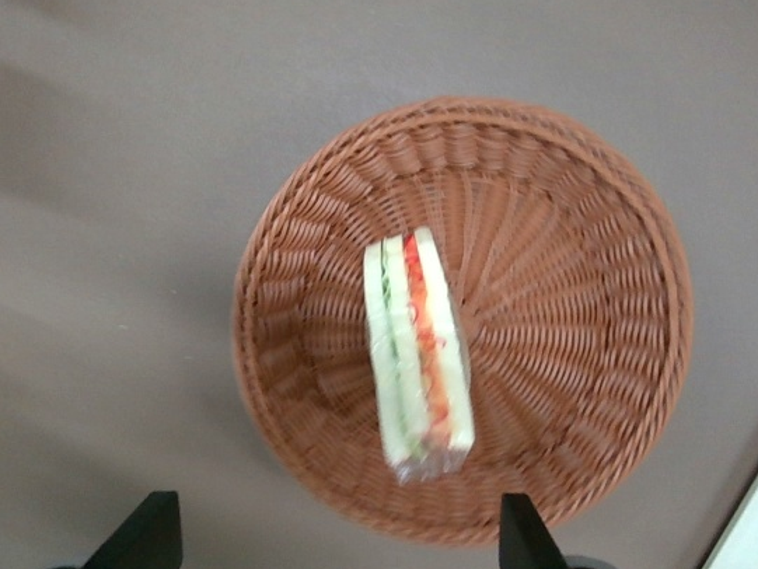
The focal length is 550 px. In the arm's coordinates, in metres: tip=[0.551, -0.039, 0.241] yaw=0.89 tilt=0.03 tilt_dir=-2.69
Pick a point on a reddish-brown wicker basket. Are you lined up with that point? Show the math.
Reddish-brown wicker basket: at (559, 245)
Spot straight below the gripper: (373, 352)
Offset right in the image: about 0.129 m
Offset up in the image: about 0.073 m
Image right, in the arm's axes = (cos(yaw), sin(yaw)) = (cos(0.89), sin(0.89)) = (0.629, 0.777)
Image up, in the arm's axes = (-sin(yaw), cos(yaw)) = (-0.777, 0.629)
Move = offset right * image right + offset up * image up = 0.129 * (0.629, 0.777) + 0.073 * (-0.777, 0.629) = (0.024, 0.146) m
New position = tip + move = (0.551, -0.039) + (0.024, 0.146) = (0.575, 0.107) m
Length of the move = sqrt(0.024^2 + 0.146^2) = 0.148 m
Lined up (within 0.02 m)? 0.148 >= 0.02, so no
